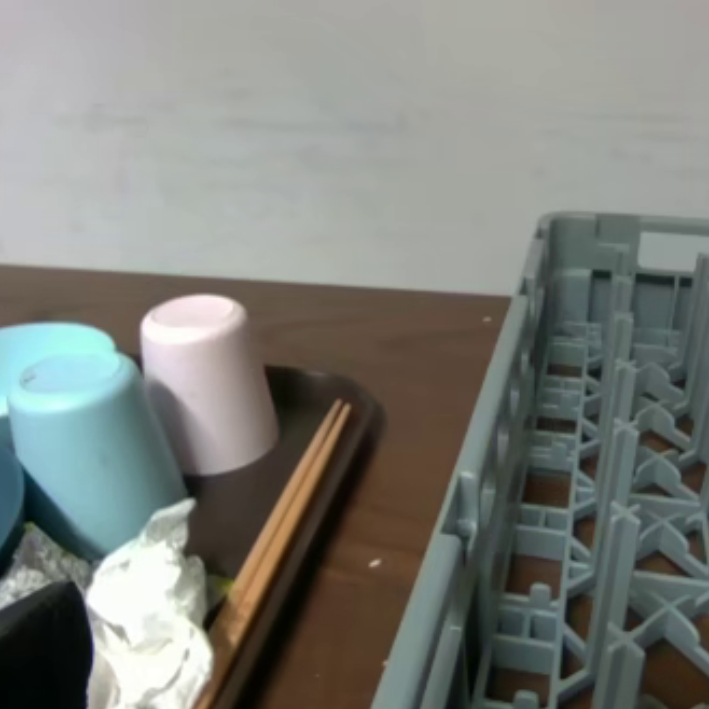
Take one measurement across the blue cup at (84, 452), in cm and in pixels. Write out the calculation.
Real span ~ 5.8 cm
Edge pixels: (28, 476), (155, 423)
Span in the image = sqrt((155 - 28)**2 + (476 - 423)**2) = 138 px
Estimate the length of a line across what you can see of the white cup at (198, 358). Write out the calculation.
Real span ~ 9.9 cm
Edge pixels: (180, 297), (232, 468)
Span in the image = sqrt((232 - 180)**2 + (468 - 297)**2) = 179 px
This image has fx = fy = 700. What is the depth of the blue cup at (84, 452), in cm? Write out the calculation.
Distance = focal length * real span / span in the image = 700 * 5.8 / 138 = 29.4 cm
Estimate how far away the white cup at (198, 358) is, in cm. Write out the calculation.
Distance = focal length * real span / span in the image = 700 * 9.9 / 179 = 38.7 cm
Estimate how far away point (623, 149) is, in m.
0.55
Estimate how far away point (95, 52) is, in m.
0.57
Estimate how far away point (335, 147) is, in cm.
58.2
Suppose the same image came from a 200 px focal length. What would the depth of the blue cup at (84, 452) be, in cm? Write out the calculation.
Distance = focal length * real span / span in the image = 200 * 5.8 / 138 = 8.4 cm
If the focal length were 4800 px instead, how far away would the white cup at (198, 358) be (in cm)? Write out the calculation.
Distance = focal length * real span / span in the image = 4800 * 9.9 / 179 = 265.5 cm
